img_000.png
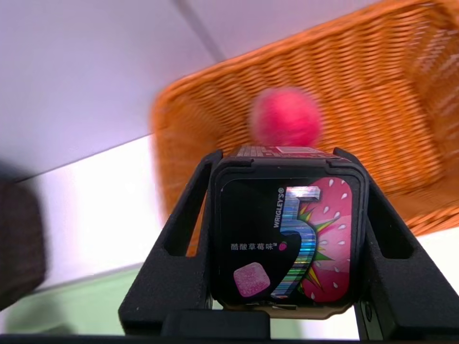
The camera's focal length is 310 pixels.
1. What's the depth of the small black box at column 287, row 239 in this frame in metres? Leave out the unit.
0.077
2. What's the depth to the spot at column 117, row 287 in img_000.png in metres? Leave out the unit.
0.387
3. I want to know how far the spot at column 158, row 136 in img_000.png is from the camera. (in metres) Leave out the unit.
0.308
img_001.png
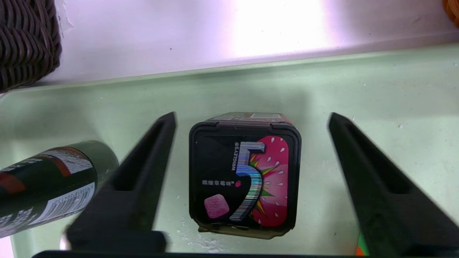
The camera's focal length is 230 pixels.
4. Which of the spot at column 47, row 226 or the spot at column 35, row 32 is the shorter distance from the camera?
spot at column 35, row 32
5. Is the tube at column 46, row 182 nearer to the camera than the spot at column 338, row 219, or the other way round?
tube at column 46, row 182
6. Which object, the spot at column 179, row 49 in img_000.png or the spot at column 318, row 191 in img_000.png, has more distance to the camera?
spot at column 179, row 49 in img_000.png
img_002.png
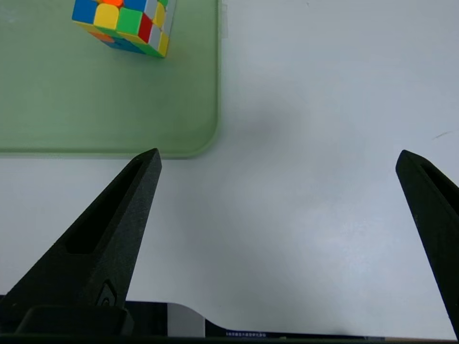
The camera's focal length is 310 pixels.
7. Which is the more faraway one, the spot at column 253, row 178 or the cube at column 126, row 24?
spot at column 253, row 178
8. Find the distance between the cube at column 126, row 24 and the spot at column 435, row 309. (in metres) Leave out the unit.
0.360
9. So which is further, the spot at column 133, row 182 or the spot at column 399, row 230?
spot at column 399, row 230
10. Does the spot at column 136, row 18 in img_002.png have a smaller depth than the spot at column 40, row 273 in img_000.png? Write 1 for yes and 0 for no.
1
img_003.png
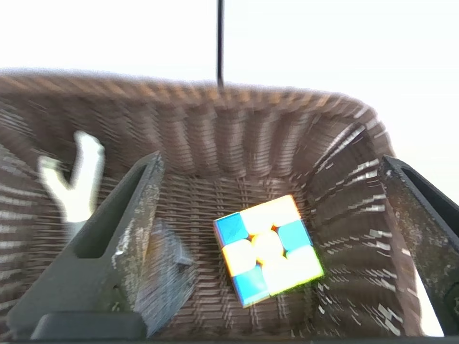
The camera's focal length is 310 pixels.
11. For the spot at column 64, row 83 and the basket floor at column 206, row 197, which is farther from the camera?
basket floor at column 206, row 197
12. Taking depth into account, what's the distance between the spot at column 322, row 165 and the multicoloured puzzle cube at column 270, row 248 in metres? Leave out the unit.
0.084
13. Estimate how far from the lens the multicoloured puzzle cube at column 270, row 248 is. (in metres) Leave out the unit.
0.232
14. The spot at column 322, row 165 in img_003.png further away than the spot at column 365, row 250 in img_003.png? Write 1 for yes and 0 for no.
1
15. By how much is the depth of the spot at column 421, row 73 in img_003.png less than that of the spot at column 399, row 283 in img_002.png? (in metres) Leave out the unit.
0.074
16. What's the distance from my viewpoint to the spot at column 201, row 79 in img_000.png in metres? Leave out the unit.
0.313
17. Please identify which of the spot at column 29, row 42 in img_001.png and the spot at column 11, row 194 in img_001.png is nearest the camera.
spot at column 11, row 194 in img_001.png
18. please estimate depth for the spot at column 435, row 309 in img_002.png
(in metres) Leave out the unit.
0.271
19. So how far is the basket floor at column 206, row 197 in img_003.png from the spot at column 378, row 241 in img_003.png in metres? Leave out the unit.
0.149
